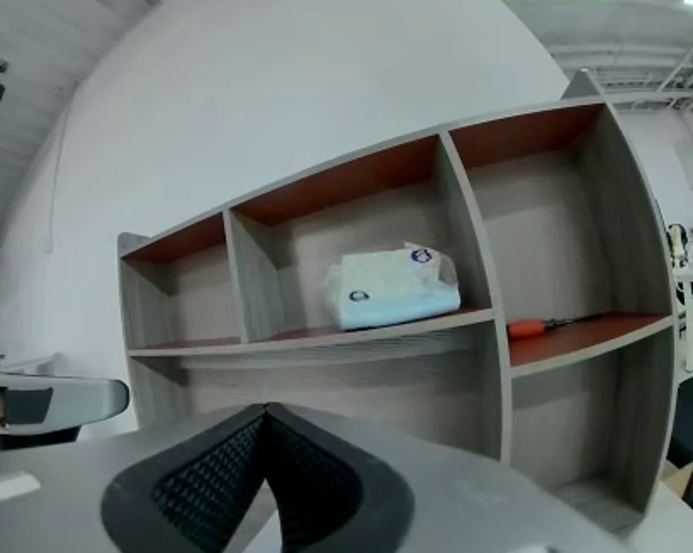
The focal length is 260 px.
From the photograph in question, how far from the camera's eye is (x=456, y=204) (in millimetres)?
317

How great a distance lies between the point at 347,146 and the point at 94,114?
1.337 m

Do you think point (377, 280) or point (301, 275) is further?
point (301, 275)

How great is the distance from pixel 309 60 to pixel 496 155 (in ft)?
1.414

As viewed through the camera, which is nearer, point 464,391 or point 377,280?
point 377,280

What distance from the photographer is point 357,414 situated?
0.410 metres

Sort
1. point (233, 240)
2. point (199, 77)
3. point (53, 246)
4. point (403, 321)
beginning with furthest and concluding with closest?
point (53, 246) > point (199, 77) > point (233, 240) > point (403, 321)

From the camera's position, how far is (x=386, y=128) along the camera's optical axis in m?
0.432

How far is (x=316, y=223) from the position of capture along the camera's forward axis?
1.472 feet

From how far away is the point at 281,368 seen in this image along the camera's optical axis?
441 mm

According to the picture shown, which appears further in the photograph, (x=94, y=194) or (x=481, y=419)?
(x=94, y=194)

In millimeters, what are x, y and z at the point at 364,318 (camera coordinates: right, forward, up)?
(20, 286, -45)

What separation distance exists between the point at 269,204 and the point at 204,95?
491 mm

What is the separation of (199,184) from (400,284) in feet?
1.675

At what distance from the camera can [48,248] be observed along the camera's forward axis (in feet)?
2.438

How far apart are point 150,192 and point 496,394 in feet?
2.810

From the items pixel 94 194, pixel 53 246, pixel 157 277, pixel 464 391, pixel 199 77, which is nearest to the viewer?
pixel 464 391

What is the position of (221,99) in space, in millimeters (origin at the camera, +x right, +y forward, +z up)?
(-289, 526, 463)

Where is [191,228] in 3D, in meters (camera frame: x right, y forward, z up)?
(-0.255, 0.371, 0.085)

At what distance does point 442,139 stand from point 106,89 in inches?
59.80

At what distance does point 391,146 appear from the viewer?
11.71 inches

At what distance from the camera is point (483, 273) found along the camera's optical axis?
10.86 inches

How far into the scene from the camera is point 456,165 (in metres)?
0.280
